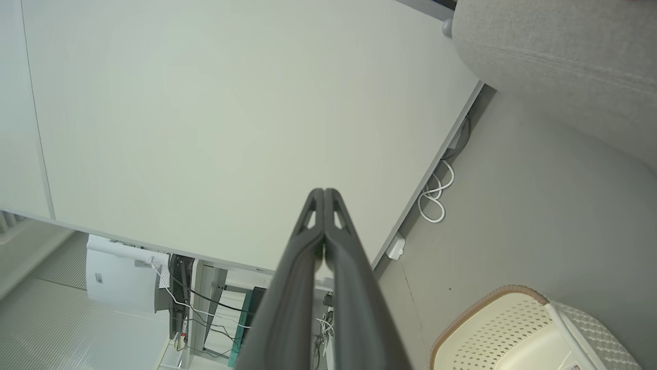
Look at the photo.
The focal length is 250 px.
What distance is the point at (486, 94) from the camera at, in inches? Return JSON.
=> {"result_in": 28.0}
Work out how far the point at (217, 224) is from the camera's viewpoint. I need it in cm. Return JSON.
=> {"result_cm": 86.7}
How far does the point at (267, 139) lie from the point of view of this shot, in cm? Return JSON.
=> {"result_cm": 72.4}
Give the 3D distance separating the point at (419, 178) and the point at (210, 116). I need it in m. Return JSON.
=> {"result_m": 0.659}
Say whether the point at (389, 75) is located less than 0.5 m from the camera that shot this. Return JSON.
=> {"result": false}
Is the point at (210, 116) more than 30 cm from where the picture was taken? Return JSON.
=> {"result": true}
